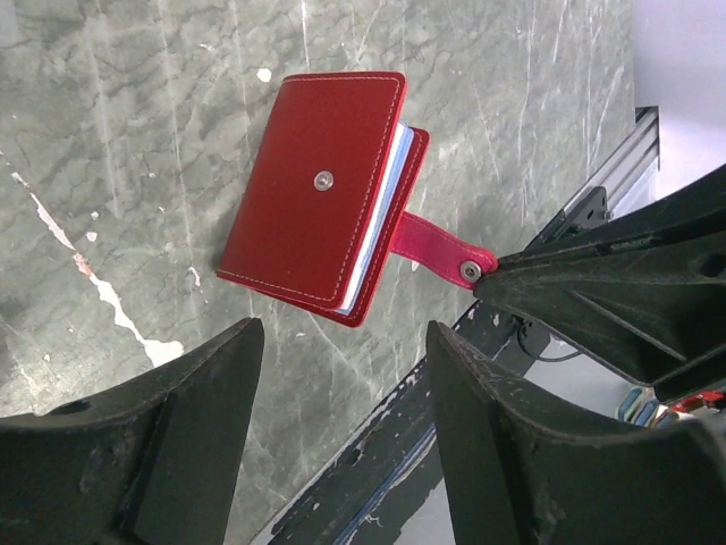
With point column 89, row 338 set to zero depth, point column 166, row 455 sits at -4 in.
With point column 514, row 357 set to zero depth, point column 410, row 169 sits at -9 in.
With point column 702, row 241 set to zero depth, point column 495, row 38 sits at 8 in.
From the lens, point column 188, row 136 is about 8 in away.
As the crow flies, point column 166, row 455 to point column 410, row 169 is 6 in.
